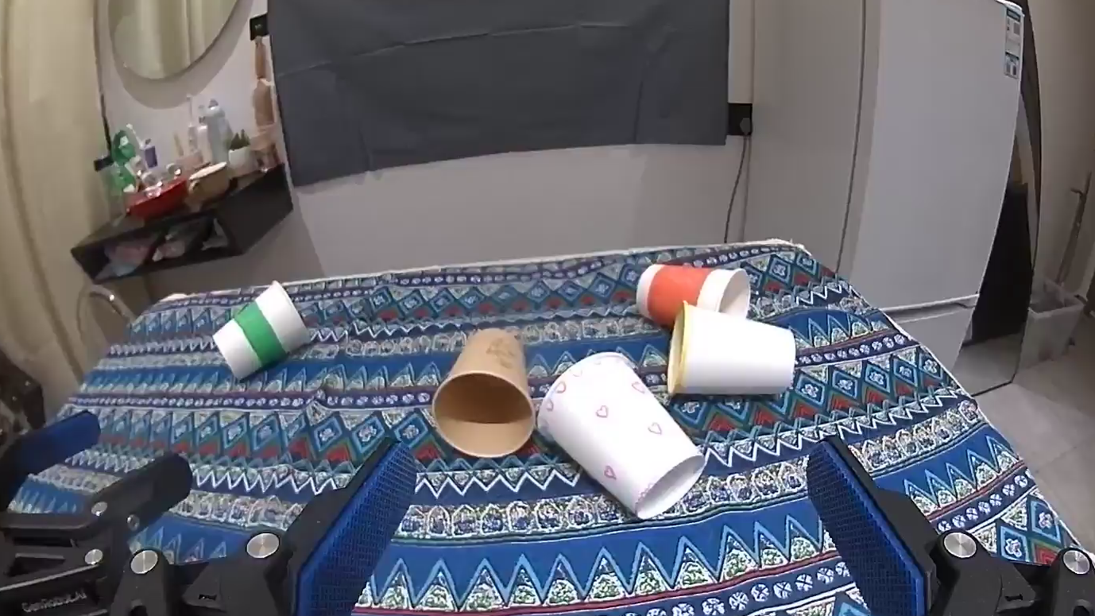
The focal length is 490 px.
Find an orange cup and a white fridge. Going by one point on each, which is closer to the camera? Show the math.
Orange cup: at (666, 287), depth ≈ 44.3 cm
White fridge: at (886, 67), depth ≈ 67.0 cm
Depths: 44.3 < 67.0
Closer: orange cup
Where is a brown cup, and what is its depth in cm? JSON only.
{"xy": [480, 408], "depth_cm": 35.9}
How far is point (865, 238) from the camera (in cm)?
82.9
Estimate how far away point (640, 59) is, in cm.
109.0
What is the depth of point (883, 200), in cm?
79.5
